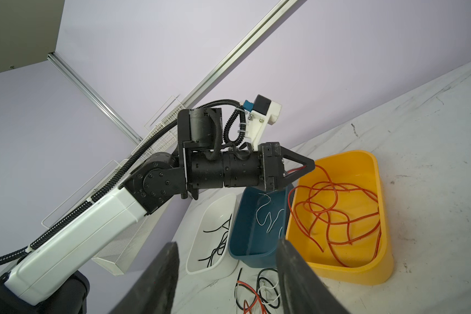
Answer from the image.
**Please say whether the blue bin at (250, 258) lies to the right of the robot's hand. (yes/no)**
yes

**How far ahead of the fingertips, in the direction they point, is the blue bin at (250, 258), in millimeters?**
188 millimeters

